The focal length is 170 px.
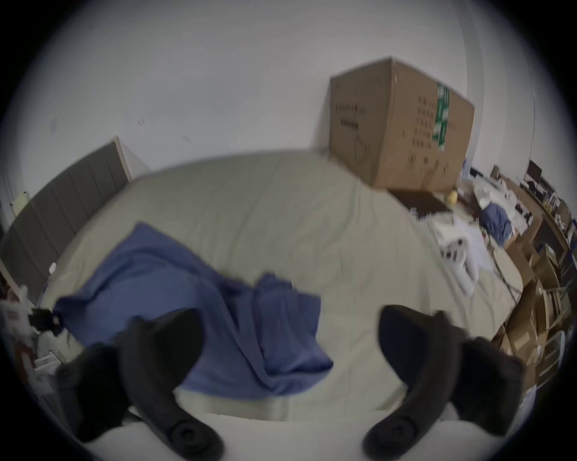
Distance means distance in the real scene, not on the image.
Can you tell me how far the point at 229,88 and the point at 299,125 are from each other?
19.36 inches

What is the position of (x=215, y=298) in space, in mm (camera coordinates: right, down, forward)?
(-112, 104, 236)

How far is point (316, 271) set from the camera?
0.31 m

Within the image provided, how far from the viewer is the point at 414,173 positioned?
0.54 m

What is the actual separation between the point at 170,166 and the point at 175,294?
1119mm

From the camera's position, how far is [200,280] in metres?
0.27

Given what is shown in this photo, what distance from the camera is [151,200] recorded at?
22.26 inches

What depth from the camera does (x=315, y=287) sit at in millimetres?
284

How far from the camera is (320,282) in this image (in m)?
0.29

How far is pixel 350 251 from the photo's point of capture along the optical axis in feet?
1.14

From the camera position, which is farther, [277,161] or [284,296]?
[277,161]

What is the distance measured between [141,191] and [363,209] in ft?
3.42

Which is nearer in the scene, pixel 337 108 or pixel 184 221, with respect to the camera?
pixel 184 221

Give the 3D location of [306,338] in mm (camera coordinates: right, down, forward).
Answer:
(27, 152, 211)

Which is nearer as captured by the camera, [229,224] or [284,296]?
[284,296]

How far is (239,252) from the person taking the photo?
0.34 metres

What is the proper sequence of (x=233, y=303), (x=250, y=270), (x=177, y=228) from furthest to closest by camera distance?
(x=177, y=228) > (x=250, y=270) > (x=233, y=303)

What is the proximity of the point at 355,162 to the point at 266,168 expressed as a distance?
0.40 m

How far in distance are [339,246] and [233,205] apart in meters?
0.32

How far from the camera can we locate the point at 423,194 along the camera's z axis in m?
0.57

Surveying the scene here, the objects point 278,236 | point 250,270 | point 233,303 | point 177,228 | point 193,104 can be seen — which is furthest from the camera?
point 193,104

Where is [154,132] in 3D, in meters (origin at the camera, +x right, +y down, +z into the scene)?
(-0.899, -0.662, 0.792)

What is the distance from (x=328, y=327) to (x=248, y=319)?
0.395 feet
